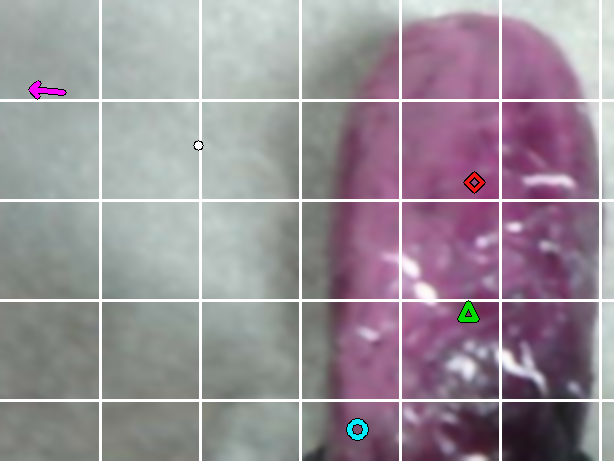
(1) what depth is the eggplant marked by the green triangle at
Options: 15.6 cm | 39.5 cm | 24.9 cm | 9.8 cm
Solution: 9.8 cm
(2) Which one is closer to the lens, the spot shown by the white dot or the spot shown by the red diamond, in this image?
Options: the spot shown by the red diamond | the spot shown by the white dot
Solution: the spot shown by the red diamond
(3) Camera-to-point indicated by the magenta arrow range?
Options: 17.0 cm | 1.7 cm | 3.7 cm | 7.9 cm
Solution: 17.0 cm
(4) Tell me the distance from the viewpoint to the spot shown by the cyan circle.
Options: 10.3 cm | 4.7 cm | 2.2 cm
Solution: 10.3 cm
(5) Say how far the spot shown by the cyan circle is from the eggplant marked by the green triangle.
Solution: 1.9 cm
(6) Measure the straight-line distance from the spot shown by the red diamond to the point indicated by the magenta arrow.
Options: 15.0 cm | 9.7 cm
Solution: 9.7 cm
